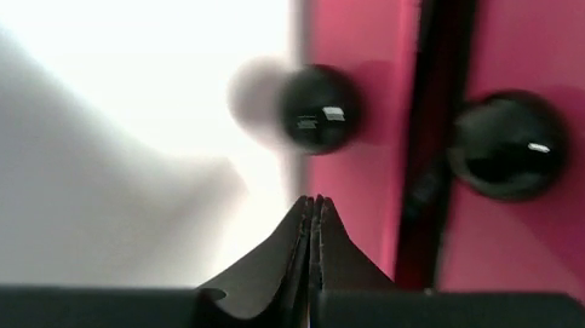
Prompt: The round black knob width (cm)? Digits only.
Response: 2.6

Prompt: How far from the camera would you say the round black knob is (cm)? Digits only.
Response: 14.8

